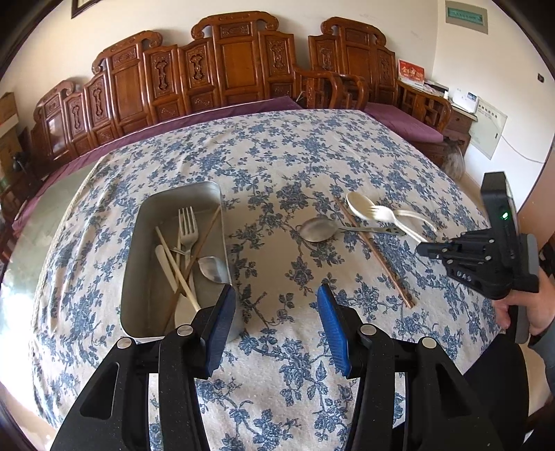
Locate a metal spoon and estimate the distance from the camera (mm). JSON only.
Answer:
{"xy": [214, 269], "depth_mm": 252}

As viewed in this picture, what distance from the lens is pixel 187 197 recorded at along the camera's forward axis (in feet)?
0.96

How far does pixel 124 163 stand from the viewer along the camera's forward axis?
46.6 cm

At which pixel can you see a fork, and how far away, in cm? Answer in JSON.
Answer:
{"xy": [188, 225], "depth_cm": 28.5}

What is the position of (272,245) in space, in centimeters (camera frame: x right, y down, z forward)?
(-0.7, 1.2, 27.9)

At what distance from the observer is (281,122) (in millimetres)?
566

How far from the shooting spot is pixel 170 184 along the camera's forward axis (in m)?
0.37

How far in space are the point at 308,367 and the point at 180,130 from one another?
70.1 cm

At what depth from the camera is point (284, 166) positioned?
1.320 feet

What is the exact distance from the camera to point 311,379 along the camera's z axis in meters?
0.17

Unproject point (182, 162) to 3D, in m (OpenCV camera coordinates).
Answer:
(-0.214, -0.167, 0.429)

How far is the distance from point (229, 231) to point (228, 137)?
33.1cm

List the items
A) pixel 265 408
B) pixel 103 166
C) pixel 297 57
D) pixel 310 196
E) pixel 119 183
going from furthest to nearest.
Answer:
pixel 297 57 > pixel 103 166 > pixel 119 183 > pixel 310 196 > pixel 265 408

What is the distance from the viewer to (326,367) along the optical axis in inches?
7.05

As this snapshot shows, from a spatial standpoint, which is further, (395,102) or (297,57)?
(395,102)

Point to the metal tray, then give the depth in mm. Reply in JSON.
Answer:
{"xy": [146, 249], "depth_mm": 250}

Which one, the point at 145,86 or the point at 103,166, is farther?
the point at 145,86

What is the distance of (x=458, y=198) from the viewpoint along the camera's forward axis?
0.35 meters

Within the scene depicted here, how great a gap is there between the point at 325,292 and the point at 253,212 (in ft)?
0.76

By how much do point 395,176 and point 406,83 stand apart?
1.41 meters

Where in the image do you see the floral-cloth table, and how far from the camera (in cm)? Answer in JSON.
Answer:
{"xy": [295, 155], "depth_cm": 42.2}
